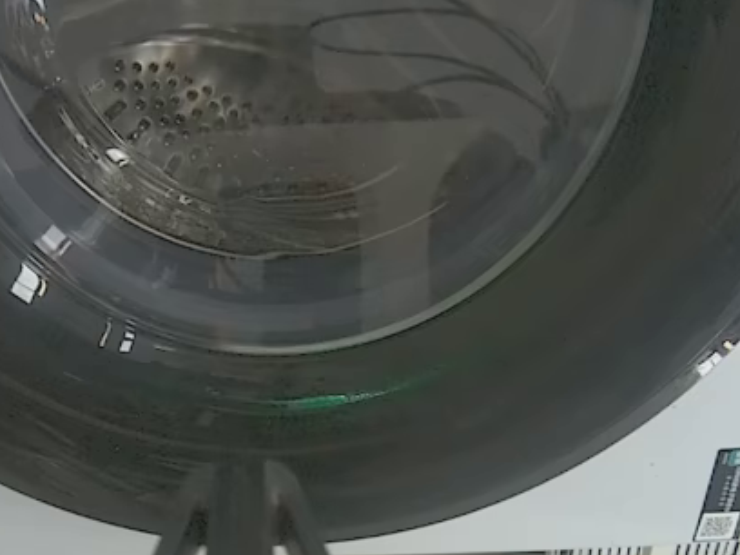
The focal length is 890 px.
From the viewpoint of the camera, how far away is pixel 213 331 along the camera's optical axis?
438mm

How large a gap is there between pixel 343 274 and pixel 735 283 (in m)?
0.174

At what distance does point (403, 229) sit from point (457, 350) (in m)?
0.065

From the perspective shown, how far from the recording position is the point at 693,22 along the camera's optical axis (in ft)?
1.255

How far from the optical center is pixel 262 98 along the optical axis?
16.46 inches

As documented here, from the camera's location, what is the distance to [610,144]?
1.335 feet

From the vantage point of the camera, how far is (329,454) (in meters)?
0.440

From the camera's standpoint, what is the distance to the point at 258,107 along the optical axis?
419 millimetres

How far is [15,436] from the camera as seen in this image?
417 millimetres

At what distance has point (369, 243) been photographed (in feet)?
1.439

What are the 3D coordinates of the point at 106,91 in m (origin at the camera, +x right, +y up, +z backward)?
(-0.122, 0.086, -0.413)

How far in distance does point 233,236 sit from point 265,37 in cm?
9.4

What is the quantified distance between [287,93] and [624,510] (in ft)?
1.013

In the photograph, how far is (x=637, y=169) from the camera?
1.330 feet

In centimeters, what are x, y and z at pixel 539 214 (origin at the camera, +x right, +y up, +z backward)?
(7.7, 2.6, -42.3)

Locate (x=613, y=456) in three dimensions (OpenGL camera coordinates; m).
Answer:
(0.137, -0.102, -0.505)
